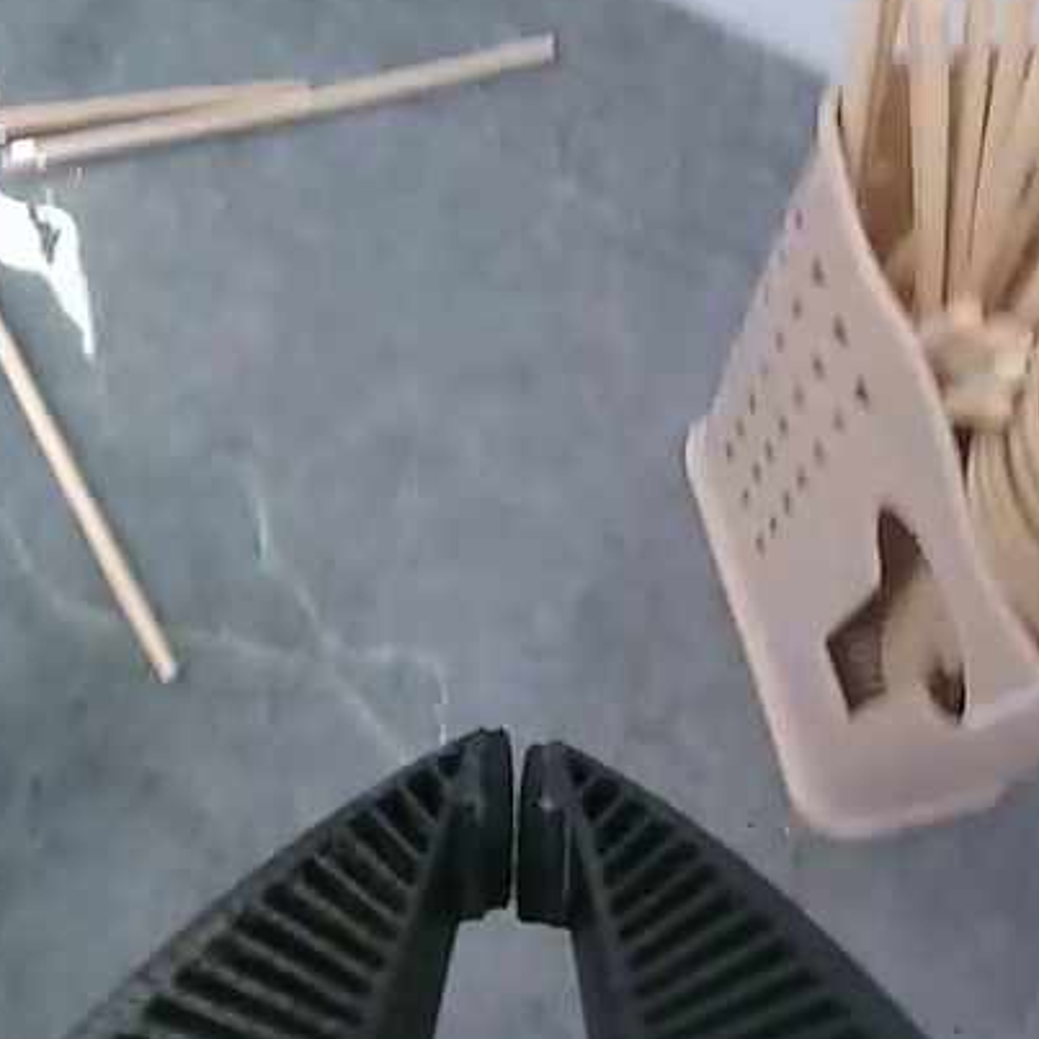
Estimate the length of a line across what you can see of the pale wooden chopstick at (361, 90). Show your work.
Actual size ≈ 19.3 cm
Edge pixels: (5, 162), (554, 51)
Size in the image = √((554 − 5)² + (162 − 51)²) = 560 px
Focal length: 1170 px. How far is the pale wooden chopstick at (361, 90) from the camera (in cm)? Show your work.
Depth = focal length × actual size ÷ size in the image = 1170 × 19.3 ÷ 560 = 40.3 cm
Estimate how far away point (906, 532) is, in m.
0.26
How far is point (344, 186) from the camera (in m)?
0.40
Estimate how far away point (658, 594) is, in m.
0.37
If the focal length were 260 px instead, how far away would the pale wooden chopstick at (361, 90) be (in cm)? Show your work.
Depth = focal length × actual size ÷ size in the image = 260 × 19.3 ÷ 560 = 9.0 cm
